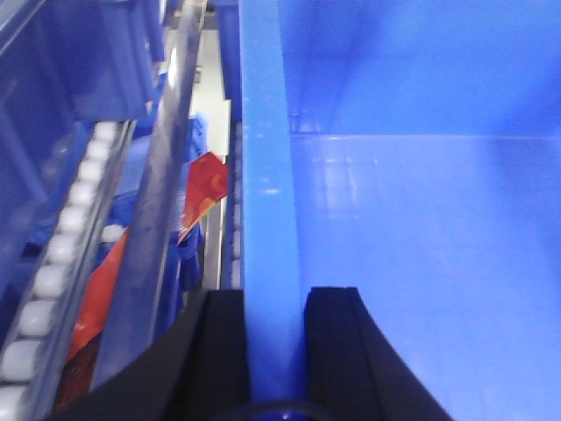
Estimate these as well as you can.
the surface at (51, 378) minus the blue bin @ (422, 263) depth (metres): 0.056
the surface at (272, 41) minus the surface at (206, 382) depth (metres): 0.102
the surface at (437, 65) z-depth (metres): 0.284
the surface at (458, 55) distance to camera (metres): 0.280
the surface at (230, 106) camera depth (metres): 0.551
